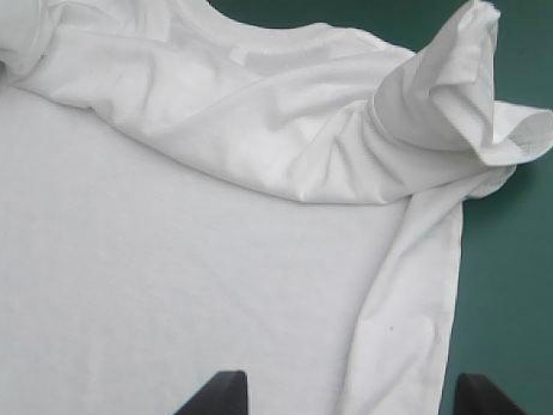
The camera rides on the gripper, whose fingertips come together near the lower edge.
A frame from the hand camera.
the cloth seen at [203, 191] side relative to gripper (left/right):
left
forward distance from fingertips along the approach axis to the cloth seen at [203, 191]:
34.3 cm
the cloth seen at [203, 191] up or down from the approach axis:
down
